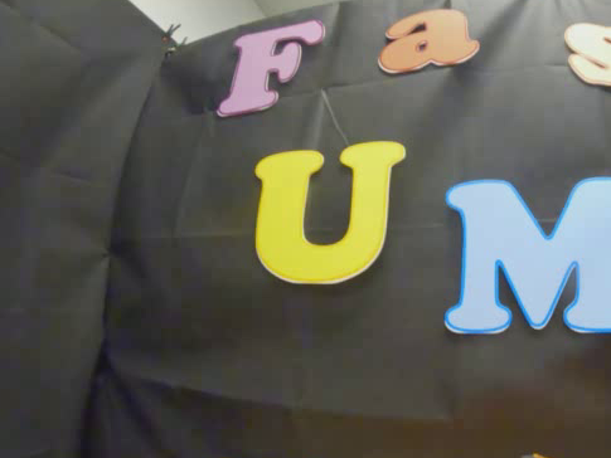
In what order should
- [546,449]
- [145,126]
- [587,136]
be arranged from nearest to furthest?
[546,449] < [587,136] < [145,126]

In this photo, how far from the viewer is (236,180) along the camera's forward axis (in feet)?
3.339

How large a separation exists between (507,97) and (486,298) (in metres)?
0.543

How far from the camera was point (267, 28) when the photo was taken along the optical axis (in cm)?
133.1

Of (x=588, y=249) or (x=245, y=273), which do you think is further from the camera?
(x=245, y=273)

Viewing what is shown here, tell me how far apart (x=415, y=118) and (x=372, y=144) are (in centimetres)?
12.3

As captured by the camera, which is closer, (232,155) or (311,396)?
(311,396)

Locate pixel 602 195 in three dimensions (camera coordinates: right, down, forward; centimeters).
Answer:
(57.7, -10.0, 64.3)

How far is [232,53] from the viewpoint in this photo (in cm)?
133.0

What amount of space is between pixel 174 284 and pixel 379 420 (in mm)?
607

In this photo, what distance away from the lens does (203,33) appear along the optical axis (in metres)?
1.977

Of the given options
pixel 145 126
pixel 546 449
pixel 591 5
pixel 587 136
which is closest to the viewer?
pixel 546 449

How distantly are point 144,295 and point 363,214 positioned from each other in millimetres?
624

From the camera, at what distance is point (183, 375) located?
88.0 cm

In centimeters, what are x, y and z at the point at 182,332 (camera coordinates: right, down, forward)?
(-30.9, 26.4, 91.5)

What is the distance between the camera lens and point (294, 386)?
77.3 cm

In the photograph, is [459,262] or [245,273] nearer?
[459,262]

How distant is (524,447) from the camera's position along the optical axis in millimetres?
565

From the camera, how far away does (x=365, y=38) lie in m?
1.094

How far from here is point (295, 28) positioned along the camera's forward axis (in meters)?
1.253

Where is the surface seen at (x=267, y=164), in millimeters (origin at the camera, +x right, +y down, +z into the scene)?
(-97, -179, 974)

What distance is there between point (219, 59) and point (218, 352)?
1.122 metres

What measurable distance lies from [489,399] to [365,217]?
0.481m
